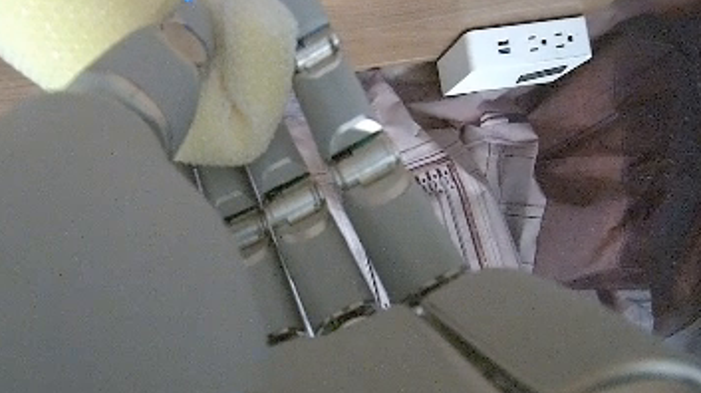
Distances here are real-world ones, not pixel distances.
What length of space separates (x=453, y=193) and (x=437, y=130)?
91 millimetres

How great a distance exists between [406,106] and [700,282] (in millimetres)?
396

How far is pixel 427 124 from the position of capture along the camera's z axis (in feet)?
1.976

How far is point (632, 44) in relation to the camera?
652 mm

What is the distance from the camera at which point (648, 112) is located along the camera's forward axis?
0.658m

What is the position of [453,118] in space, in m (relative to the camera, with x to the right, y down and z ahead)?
(0.119, -0.087, 0.607)

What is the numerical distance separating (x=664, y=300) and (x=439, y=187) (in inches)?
12.43

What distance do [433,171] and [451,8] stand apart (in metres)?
0.157

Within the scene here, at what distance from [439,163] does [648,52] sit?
29.3 centimetres

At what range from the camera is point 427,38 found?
54.3cm

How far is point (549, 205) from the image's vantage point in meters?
0.616

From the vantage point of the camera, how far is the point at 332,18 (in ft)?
1.479

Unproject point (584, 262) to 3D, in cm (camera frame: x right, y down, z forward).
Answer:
(27.8, 8.0, 63.1)

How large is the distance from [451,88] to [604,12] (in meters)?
0.179

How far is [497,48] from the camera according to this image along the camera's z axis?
1.811ft

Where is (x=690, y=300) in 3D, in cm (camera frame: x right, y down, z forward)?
(39.3, 12.0, 63.9)

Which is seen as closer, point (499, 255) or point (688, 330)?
point (499, 255)

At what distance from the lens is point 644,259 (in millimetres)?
643

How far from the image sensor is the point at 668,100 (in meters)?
0.658
